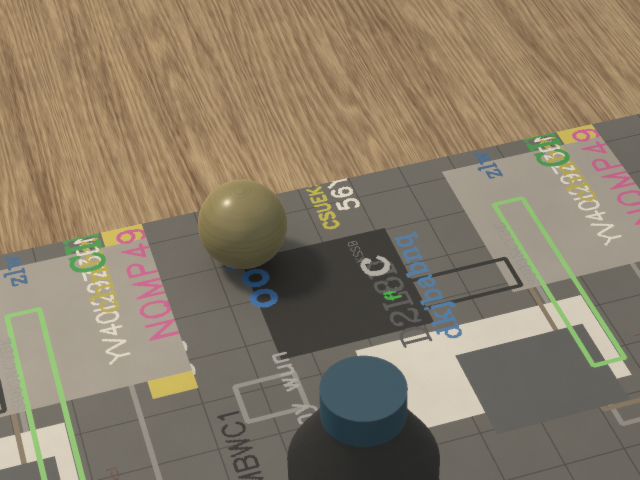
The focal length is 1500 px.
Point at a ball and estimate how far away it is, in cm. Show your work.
Pixel: (242, 224)
Endpoints: (198, 224), (286, 224)
Apparent size = 286 - 198 = 88 px
Real size ≈ 4.2 cm
Depth = focal length × real size / apparent size = 1500 × 4.2 / 88 = 71.6 cm
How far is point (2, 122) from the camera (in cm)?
202.2
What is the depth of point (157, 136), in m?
1.992
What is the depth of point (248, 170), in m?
1.937
